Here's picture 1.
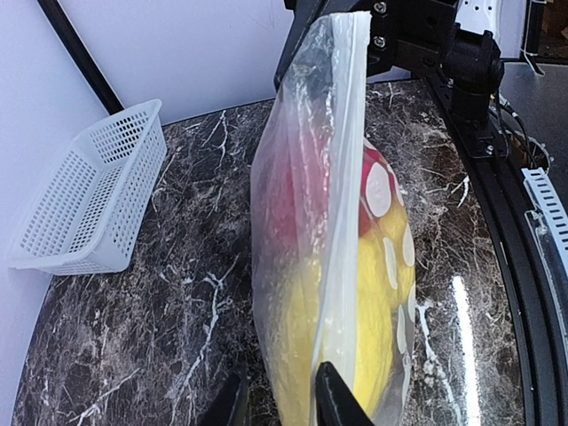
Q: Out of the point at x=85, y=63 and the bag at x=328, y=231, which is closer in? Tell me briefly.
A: The bag at x=328, y=231 is nearer the lens.
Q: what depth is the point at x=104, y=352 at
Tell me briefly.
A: 0.340 m, roughly.
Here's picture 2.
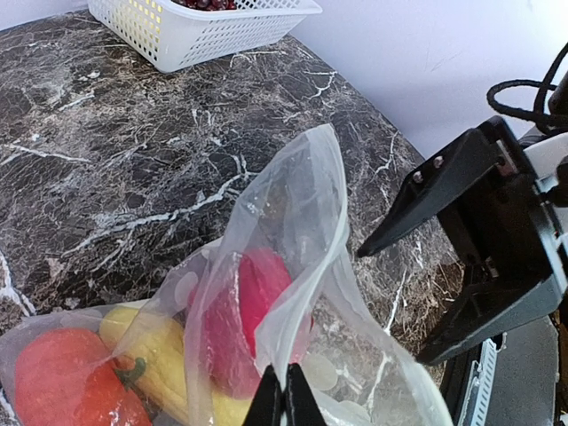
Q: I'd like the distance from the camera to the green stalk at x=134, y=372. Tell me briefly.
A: Somewhere near 0.148 m.
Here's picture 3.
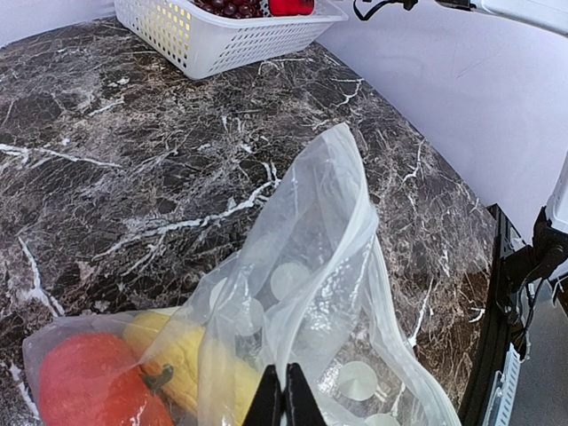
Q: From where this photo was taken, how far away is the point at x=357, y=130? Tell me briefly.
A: Depth: 0.434 m.
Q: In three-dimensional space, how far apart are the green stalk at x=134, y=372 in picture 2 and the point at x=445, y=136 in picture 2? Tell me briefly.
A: ~0.678 m
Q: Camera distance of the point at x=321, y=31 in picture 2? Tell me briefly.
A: It's about 0.593 m away.
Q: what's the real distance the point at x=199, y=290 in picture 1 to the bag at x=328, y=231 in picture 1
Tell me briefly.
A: They're about 0.305 m apart.
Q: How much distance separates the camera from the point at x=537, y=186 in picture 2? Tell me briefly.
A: Looks like 0.117 m.
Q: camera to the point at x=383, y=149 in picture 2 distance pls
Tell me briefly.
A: About 0.483 m.
